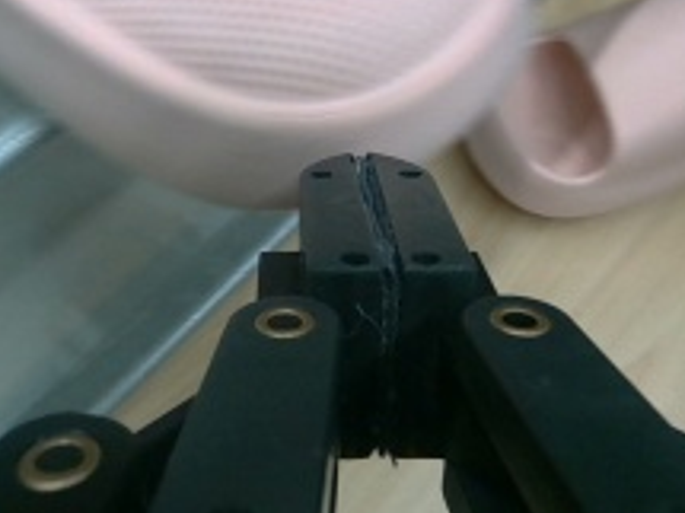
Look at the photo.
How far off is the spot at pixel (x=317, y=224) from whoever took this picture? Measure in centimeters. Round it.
About 10 cm.

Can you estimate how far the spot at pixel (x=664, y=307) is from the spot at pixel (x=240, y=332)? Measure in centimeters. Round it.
About 33 cm.

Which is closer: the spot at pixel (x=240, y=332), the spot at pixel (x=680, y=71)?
The spot at pixel (x=240, y=332).

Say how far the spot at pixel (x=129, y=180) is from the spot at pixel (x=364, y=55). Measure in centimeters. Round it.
About 23 cm.

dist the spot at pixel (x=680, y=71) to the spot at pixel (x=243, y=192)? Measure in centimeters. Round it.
About 26 cm.

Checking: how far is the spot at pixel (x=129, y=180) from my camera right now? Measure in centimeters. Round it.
About 34 cm.

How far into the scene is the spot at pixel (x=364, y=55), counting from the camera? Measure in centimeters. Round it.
About 15 cm.

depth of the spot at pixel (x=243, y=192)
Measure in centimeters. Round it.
About 15 cm.

